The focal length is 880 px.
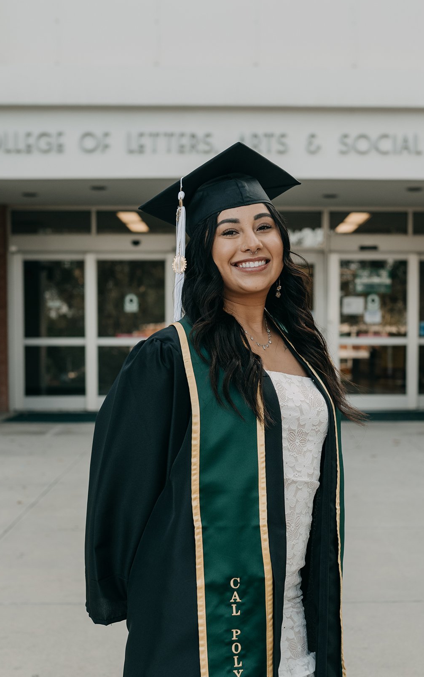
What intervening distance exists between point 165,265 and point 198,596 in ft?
38.9

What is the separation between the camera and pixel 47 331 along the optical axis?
13591 millimetres

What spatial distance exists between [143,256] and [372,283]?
3.53 metres

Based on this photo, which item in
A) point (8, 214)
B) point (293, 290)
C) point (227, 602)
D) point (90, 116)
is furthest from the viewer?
point (8, 214)

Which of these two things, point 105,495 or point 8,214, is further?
point 8,214

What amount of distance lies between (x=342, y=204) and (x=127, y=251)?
330 cm

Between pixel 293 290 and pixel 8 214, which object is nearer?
pixel 293 290

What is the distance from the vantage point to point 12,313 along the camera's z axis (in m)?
13.5

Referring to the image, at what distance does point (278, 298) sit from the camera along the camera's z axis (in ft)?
7.77

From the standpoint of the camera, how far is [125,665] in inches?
74.0

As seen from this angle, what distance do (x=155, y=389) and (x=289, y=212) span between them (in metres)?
12.1

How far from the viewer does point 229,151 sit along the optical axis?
7.00 ft

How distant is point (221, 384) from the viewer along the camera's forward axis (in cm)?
190

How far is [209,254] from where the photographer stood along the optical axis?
213 cm

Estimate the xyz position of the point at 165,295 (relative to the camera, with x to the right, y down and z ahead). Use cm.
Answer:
(-70, -65, 1355)

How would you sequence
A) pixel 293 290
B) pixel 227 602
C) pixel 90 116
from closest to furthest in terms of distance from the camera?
pixel 227 602
pixel 293 290
pixel 90 116

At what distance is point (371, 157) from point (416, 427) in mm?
3621

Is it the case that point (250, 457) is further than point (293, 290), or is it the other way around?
point (293, 290)

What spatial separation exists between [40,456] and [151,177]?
146 inches

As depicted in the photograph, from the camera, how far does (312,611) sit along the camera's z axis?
79.3 inches

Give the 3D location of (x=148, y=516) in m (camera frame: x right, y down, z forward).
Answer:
(-0.14, 0.39, 1.89)

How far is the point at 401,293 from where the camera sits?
13.5 meters

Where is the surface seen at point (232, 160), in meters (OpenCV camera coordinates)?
(0.05, -0.43, 2.18)
